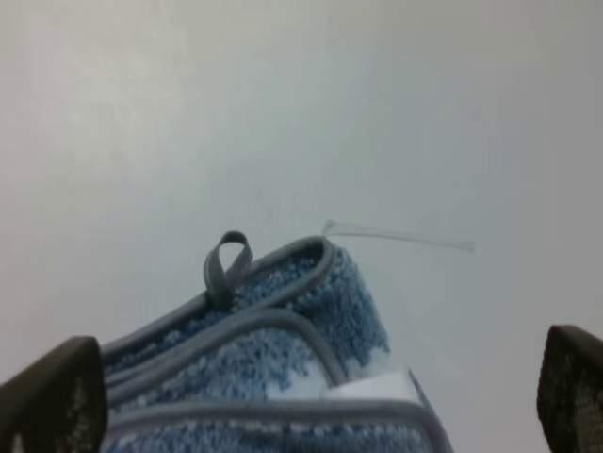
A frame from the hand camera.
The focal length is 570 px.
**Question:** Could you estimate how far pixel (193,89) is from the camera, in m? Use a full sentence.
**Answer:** In this image, the depth of pixel (193,89) is roughly 0.237 metres.

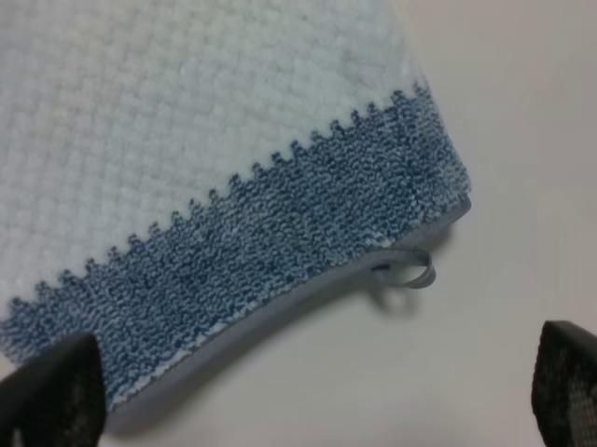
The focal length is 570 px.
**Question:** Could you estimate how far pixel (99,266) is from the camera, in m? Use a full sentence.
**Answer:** In this image, the depth of pixel (99,266) is roughly 0.192 metres.

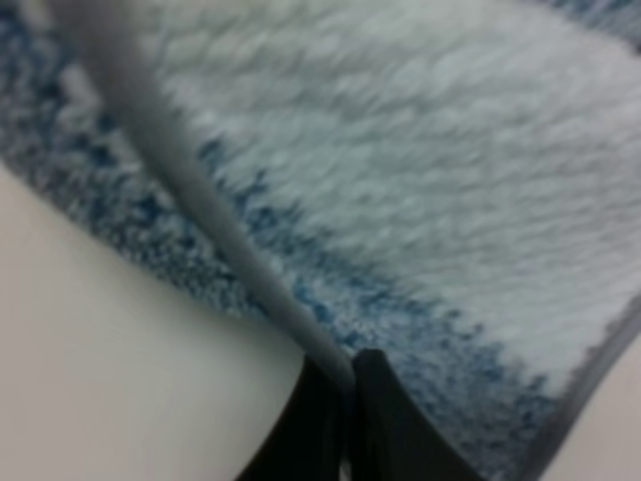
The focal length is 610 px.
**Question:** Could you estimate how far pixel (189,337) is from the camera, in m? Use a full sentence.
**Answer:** In this image, the depth of pixel (189,337) is roughly 0.140 metres.

